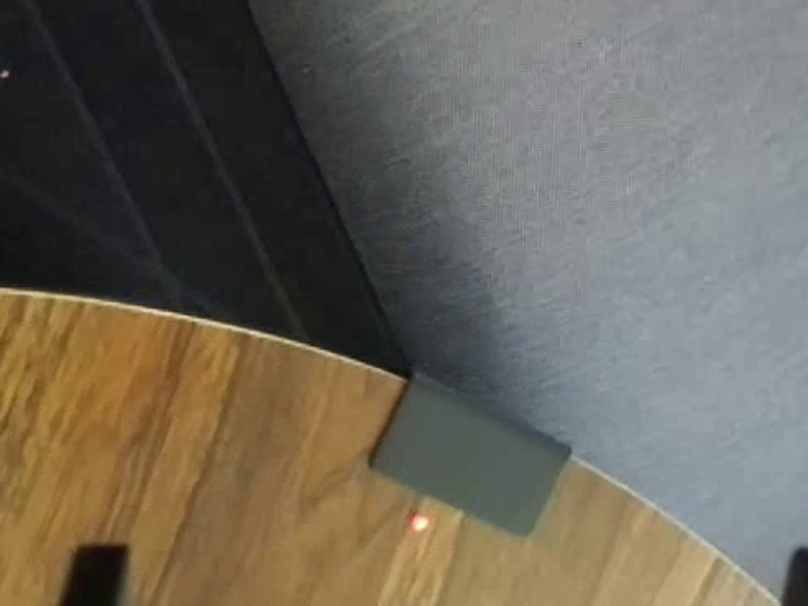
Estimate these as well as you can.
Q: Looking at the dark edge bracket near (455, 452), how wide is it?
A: 26 mm, roughly.
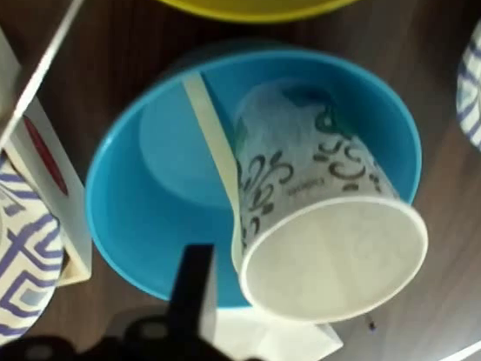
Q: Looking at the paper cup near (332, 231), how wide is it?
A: 73 mm, roughly.
